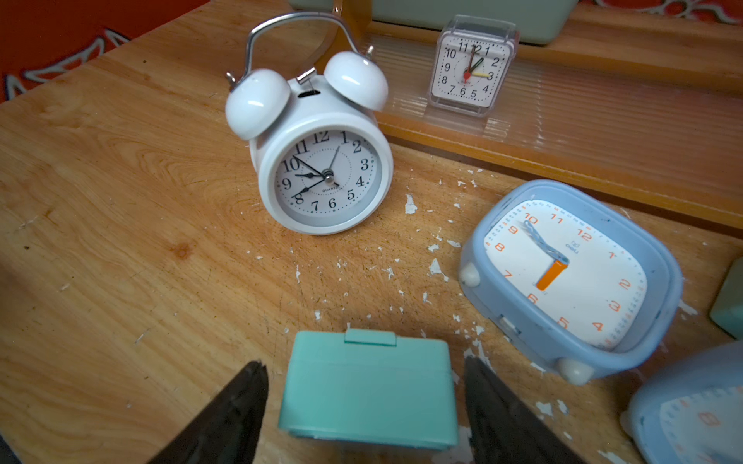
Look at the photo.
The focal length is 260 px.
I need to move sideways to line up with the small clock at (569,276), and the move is 11.5 cm right.
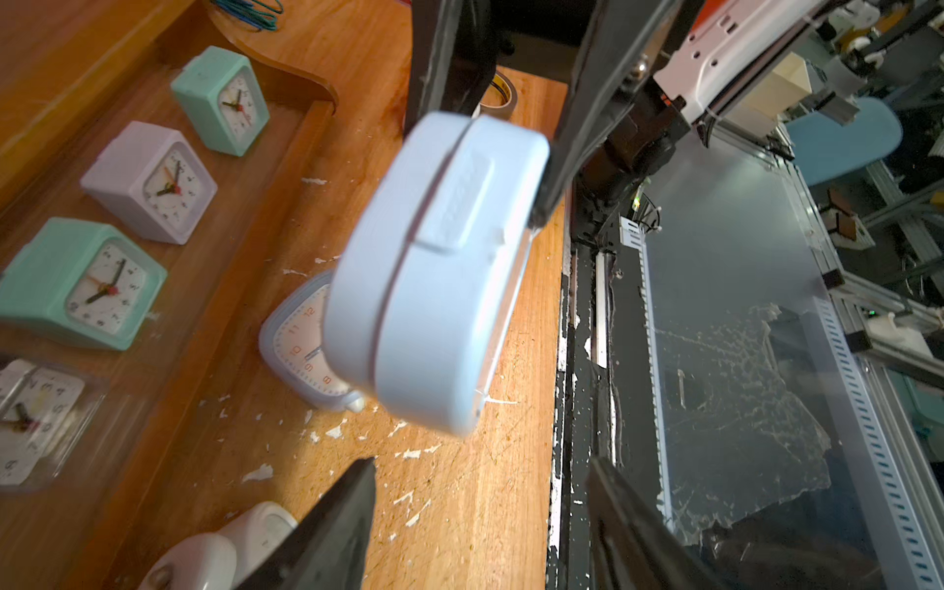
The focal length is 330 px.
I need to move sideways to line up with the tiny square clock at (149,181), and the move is 22.3 cm left.
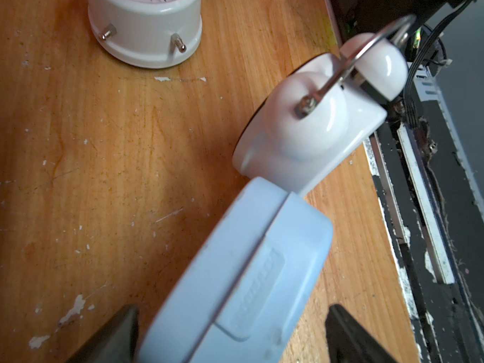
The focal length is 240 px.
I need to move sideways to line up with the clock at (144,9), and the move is 5.5 cm left.
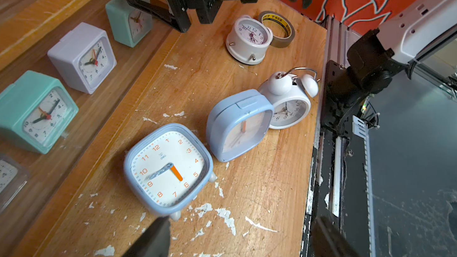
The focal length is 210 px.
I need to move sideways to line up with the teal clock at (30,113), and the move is 19.5 cm left.
